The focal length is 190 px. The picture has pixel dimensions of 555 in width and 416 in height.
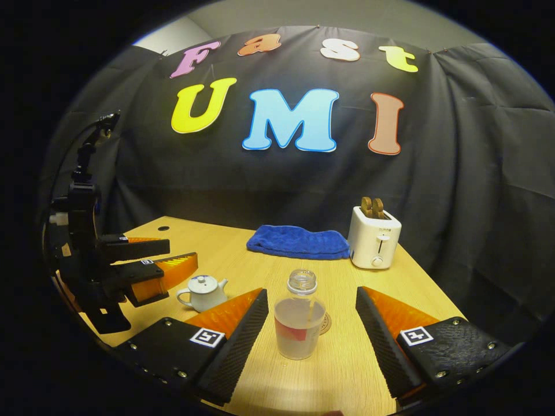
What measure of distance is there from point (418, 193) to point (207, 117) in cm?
92.1

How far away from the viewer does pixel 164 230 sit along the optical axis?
679 millimetres

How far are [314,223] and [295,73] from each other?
2.365ft

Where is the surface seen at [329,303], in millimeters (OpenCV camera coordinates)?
(101, 228, 329)

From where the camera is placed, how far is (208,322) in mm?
89

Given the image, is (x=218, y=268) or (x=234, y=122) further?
(x=234, y=122)

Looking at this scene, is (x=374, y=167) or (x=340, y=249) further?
(x=374, y=167)

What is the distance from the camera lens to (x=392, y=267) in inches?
16.95

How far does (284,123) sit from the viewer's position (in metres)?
0.611

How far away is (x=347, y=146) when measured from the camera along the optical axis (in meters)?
0.579

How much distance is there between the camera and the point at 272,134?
2.066ft

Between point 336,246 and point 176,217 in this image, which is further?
point 176,217

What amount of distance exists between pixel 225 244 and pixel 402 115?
0.873 meters

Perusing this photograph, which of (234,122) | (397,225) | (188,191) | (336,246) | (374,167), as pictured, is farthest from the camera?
(188,191)

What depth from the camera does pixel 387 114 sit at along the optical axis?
53.8cm

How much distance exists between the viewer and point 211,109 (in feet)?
2.147

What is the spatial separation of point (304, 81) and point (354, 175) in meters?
0.491

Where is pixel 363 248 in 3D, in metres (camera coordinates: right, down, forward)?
(0.220, 0.119, 0.427)

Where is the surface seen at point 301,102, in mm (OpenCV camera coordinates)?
(70, -452, 588)

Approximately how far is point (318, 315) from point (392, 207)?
58.8 centimetres

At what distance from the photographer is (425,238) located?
1.715 feet

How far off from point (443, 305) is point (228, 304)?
1.494ft

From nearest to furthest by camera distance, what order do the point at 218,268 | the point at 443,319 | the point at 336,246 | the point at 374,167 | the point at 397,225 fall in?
the point at 443,319 → the point at 397,225 → the point at 218,268 → the point at 336,246 → the point at 374,167
